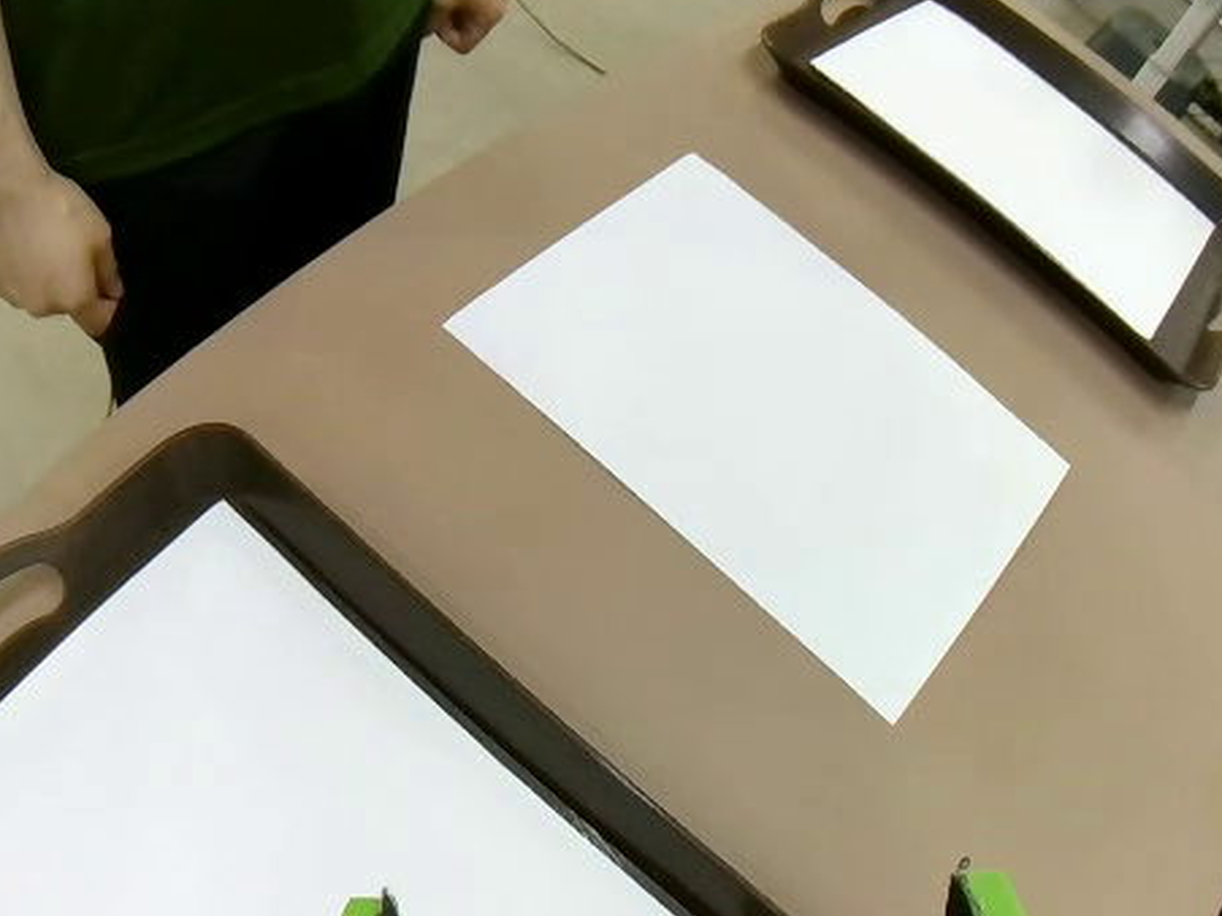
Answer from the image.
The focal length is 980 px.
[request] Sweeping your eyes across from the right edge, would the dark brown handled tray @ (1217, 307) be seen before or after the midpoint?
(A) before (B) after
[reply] A
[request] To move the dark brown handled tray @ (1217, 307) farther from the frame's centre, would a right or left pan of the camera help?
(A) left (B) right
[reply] A
